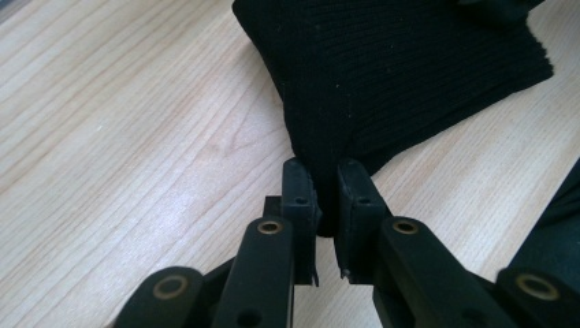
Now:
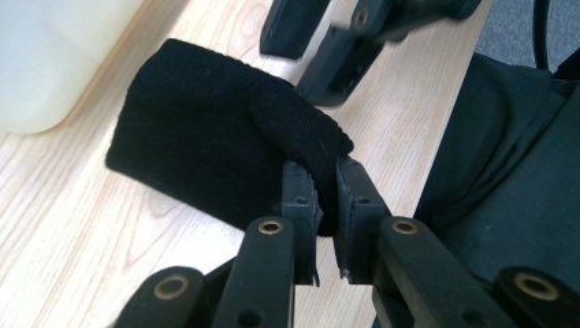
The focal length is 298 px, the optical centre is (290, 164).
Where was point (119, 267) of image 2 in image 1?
[219, 149]
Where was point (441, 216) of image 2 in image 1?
hidden
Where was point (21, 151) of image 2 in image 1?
out of view
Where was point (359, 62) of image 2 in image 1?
moved
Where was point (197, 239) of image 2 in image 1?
hidden
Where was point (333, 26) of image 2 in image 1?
moved
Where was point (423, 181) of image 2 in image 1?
[572, 162]
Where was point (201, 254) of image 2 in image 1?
hidden
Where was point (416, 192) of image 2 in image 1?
[562, 171]
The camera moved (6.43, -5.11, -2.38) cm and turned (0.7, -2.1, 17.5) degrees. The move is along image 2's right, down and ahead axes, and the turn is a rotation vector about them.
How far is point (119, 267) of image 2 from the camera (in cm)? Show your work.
Match in image 1: (219, 149)
Lens distortion: small
Without the rotation = (219, 149) rotated by (-0.7, 2.1, -17.5) degrees = (230, 173)
Parallax in x = 230 - 119 = 111 px
Pixels from centre = 230 - 290 = -60 px
Depth = (focal length * move right - pixels from centre * move ahead) / parallax = (298 * 6.43 - (-60) * (-2.38)) / 111 = (1916.14 - 142.8) / 111 = 1773.34 / 111 = 16.0 cm
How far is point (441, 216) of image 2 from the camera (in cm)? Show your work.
Match in image 1: hidden, so can't triangulate
Depth ~ 24.1 cm
